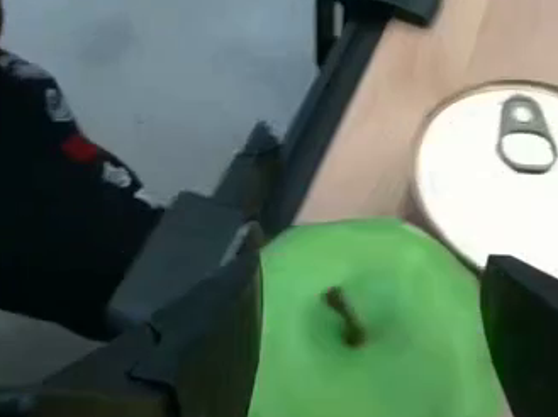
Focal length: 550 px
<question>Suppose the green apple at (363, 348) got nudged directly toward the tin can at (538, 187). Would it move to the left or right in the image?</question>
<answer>right</answer>
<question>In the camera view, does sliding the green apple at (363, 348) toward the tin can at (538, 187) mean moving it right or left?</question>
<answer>right</answer>
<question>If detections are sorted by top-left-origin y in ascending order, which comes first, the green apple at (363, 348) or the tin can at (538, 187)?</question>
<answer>the tin can</answer>
